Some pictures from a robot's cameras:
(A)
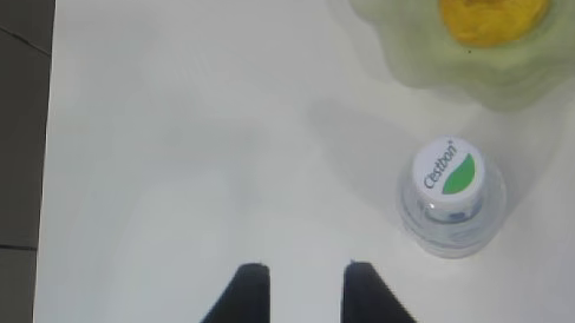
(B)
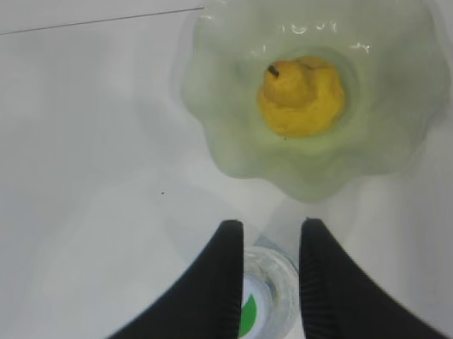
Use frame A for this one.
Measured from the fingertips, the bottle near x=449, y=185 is 15.4cm away.
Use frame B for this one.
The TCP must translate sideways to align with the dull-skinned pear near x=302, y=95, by 2.7cm right.
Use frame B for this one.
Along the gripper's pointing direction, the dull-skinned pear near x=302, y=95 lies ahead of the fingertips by 21.3cm.
